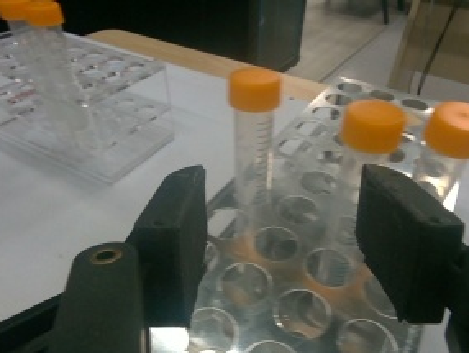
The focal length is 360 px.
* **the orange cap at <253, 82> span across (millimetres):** 19
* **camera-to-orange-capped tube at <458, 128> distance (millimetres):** 120
